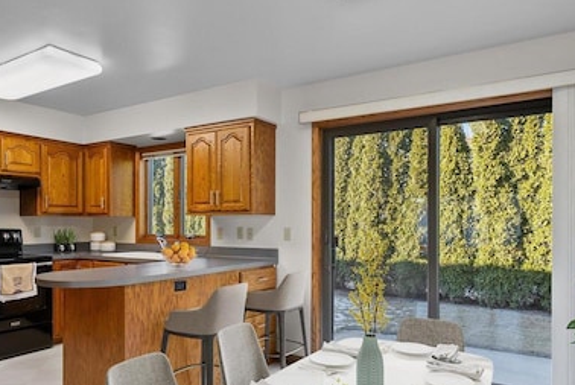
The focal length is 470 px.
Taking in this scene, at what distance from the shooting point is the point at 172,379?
5.50 feet

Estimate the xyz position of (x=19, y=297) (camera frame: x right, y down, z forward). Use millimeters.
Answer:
(-2458, 959, 4059)

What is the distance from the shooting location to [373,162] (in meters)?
4.12

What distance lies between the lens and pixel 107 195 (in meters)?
5.10

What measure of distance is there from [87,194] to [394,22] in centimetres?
378

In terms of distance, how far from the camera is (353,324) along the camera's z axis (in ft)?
14.1

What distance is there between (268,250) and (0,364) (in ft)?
8.51

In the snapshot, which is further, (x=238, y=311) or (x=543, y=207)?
(x=543, y=207)

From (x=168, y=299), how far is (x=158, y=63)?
1810mm

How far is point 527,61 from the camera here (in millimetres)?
3417

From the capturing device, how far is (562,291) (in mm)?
3176

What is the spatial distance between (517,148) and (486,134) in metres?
0.24

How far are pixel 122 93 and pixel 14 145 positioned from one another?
4.05 ft

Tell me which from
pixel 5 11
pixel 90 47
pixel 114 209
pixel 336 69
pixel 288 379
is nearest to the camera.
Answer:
pixel 288 379

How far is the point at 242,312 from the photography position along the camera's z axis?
3.03 meters

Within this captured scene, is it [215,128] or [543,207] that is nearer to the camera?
[543,207]

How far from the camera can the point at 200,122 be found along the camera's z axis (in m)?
4.44

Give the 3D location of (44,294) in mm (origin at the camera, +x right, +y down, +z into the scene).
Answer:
(-2371, 995, 4354)

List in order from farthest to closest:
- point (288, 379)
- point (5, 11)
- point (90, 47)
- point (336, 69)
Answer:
point (336, 69)
point (90, 47)
point (5, 11)
point (288, 379)

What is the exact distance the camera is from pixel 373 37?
129 inches

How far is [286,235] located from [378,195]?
86cm

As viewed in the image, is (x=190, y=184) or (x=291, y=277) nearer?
(x=291, y=277)

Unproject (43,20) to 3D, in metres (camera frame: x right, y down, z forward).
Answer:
(-1.48, -1.03, 2.83)
